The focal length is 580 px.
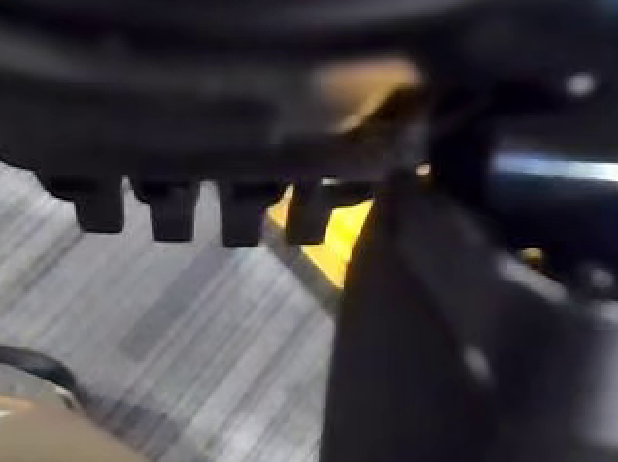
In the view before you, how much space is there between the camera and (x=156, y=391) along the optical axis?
0.587 metres

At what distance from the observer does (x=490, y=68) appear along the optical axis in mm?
57

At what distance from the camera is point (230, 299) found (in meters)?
0.629

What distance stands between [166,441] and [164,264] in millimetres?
189

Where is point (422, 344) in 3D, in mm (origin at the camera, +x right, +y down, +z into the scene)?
(10, 10, 52)

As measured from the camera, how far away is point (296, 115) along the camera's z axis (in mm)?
62

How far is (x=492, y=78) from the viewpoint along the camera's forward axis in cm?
5.8

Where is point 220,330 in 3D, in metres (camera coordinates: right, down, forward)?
(-0.096, 0.110, 0.622)

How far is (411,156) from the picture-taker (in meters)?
0.068

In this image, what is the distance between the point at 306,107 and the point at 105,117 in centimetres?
2.1

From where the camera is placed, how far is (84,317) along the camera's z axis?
55.8cm

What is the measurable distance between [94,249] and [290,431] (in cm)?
30.4

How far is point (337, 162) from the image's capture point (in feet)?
0.235

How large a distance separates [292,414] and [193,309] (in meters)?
0.172

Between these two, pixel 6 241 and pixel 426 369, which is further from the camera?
pixel 6 241

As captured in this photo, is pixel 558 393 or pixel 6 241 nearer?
pixel 558 393

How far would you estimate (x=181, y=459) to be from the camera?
1.956 feet

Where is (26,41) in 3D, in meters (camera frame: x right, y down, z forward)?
(-0.025, -0.017, 0.050)

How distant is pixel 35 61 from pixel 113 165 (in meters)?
0.022
